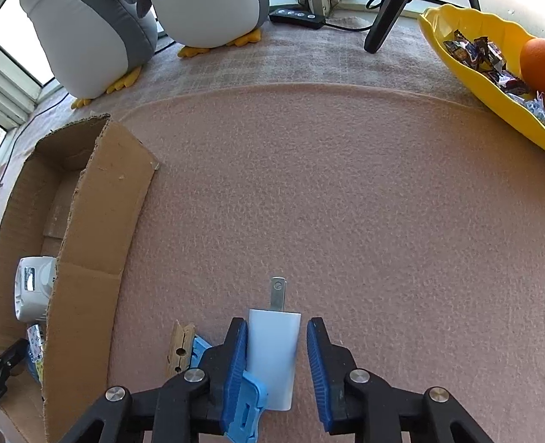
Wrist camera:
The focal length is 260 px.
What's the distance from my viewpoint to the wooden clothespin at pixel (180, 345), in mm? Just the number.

133

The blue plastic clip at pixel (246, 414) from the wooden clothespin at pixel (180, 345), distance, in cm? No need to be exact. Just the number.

6

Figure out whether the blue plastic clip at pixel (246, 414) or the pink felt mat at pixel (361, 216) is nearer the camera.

blue plastic clip

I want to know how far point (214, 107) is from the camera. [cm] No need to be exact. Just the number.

22

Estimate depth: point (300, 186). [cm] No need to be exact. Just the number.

17

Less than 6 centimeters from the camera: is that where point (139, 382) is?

no

